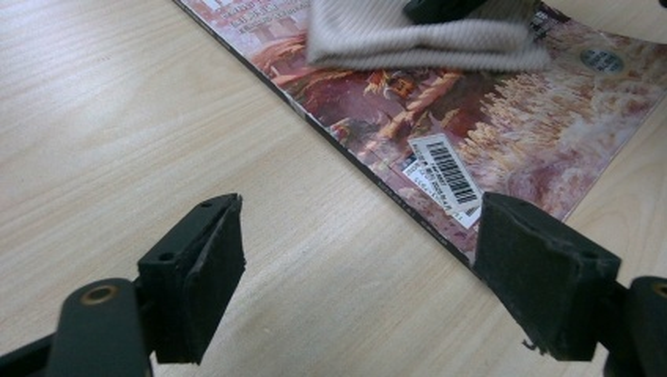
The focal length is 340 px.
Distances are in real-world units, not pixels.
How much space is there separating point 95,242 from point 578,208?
7.99 inches

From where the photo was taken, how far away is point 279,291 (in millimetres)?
126

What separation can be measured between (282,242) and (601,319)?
0.101m

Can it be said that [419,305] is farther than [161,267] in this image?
Yes

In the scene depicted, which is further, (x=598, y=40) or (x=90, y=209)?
(x=598, y=40)

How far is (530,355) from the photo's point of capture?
0.120 metres

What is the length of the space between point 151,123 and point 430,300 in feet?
0.480

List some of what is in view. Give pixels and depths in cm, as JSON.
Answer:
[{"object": "cloth", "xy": [416, 36], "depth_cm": 17.6}, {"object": "magazine", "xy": [502, 134], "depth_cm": 16.5}]

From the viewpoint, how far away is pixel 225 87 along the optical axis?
0.176 meters

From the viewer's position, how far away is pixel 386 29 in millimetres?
185

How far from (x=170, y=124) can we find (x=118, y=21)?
90mm

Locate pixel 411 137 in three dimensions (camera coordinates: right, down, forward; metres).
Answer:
(0.036, -0.024, 0.159)

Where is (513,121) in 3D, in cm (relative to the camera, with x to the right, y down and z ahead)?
(9.0, -3.4, 17.0)

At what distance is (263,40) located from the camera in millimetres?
186

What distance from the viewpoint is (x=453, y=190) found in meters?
0.145

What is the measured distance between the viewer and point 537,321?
0.071 m

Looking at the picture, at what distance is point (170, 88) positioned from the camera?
0.567 feet

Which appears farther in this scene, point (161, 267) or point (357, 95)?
point (357, 95)
